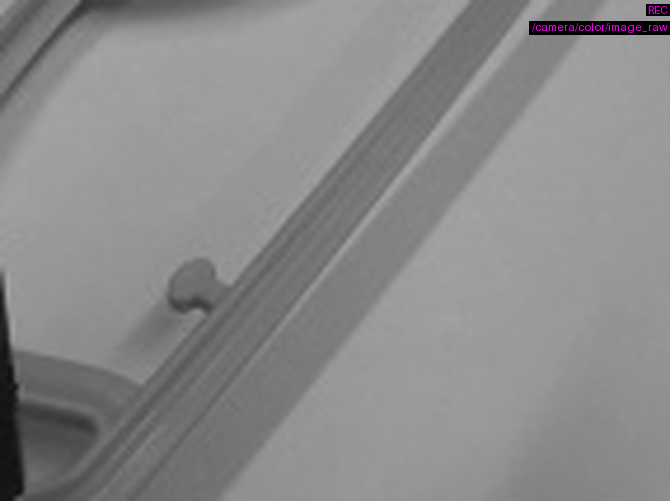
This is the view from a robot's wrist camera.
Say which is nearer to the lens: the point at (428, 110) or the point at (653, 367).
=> That's the point at (653, 367).
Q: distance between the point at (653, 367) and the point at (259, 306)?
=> I'd say 79 millimeters.
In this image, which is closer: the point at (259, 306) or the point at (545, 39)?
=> The point at (259, 306).
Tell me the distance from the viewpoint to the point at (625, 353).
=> That's 201 millimeters.
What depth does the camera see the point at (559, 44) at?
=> It's roughly 255 millimeters from the lens.
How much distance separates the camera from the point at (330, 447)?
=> That's 184 millimeters.
